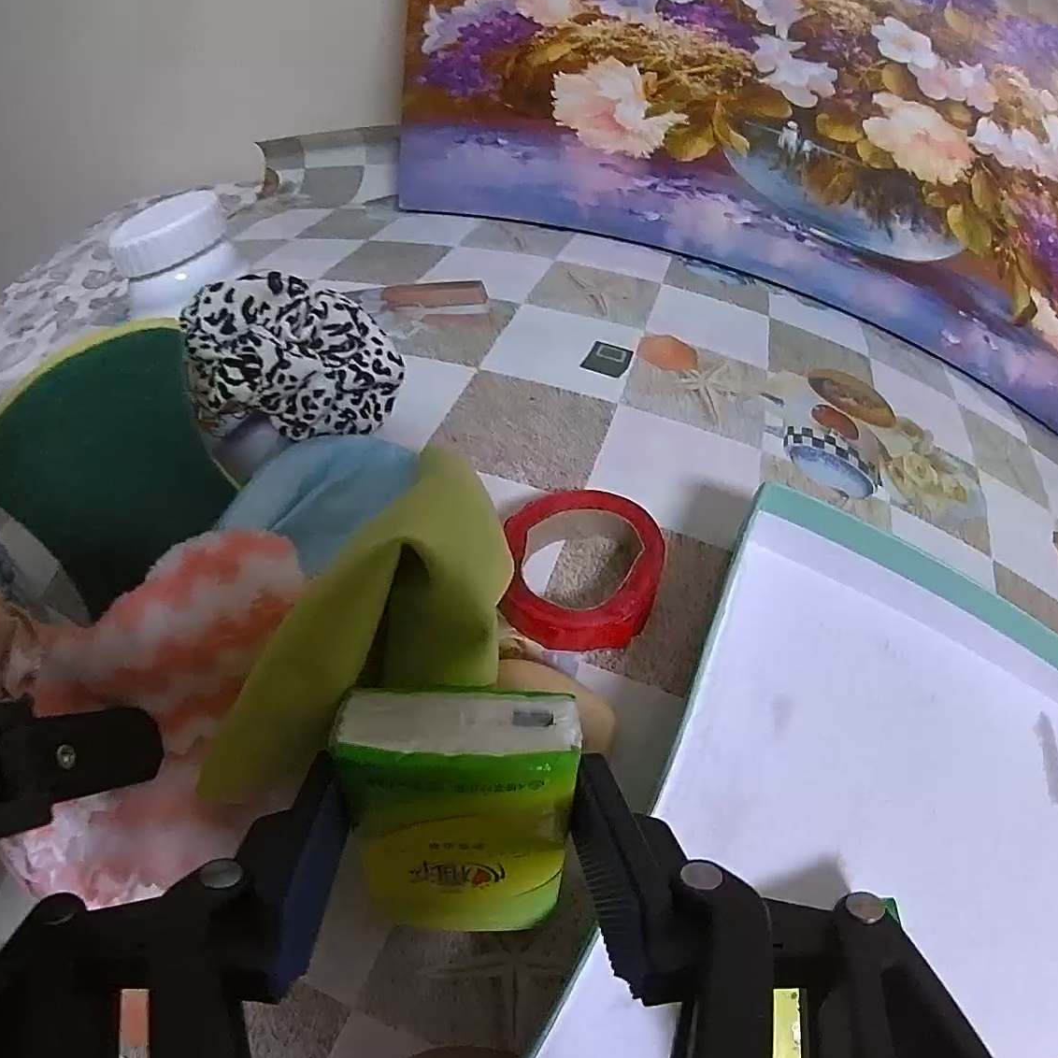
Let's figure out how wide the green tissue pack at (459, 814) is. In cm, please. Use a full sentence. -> The estimated width of the green tissue pack at (459, 814) is 4.2 cm.
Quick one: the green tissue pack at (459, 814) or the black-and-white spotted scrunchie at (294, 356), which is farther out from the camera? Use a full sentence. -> Between the black-and-white spotted scrunchie at (294, 356) and the green tissue pack at (459, 814), the greater distance from the camera belongs to the black-and-white spotted scrunchie.
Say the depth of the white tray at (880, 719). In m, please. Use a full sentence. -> The white tray at (880, 719) has a depth from the camera of 0.151 m.
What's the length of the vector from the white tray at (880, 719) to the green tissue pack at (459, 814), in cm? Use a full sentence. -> The Euclidean distance from the white tray at (880, 719) to the green tissue pack at (459, 814) measures 14.9 cm.
